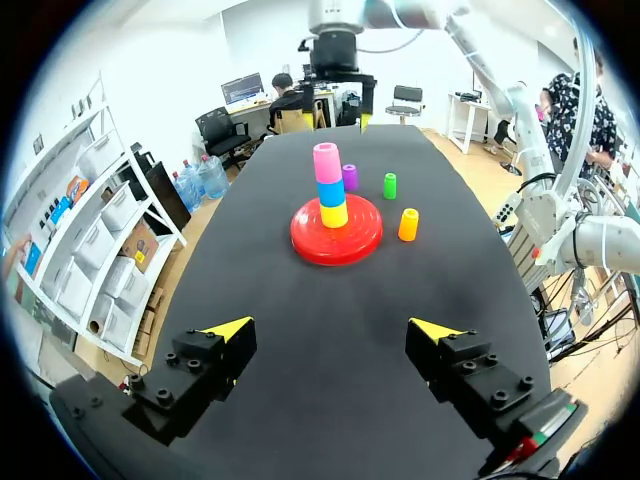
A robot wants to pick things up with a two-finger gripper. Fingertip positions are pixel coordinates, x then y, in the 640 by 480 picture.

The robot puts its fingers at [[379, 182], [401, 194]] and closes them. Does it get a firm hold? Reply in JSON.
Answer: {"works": true}

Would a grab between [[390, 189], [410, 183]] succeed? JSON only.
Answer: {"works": false, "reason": "finger_hits_object"}

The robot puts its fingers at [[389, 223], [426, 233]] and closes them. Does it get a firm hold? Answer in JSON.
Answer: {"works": true}

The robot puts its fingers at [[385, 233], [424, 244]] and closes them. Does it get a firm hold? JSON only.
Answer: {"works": false, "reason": "misses"}

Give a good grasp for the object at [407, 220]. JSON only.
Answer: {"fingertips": [[394, 224], [421, 230]]}

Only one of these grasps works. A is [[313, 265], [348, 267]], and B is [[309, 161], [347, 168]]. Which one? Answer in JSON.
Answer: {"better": "B", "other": "slips"}

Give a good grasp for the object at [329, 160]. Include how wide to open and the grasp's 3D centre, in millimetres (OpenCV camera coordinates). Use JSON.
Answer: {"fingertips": [[307, 167], [347, 161]], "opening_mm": 59, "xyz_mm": [-4, -120, 298]}

